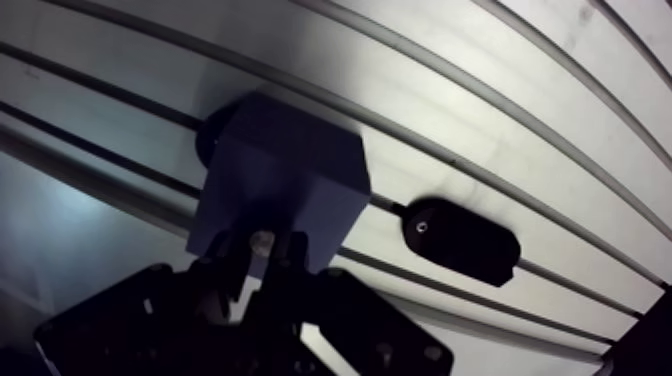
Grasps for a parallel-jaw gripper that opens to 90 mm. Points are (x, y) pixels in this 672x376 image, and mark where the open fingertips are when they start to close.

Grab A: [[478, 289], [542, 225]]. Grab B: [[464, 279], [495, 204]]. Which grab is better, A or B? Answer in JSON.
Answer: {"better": "B", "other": "slips"}

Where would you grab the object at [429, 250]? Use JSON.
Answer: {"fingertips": [[460, 280], [487, 197]]}

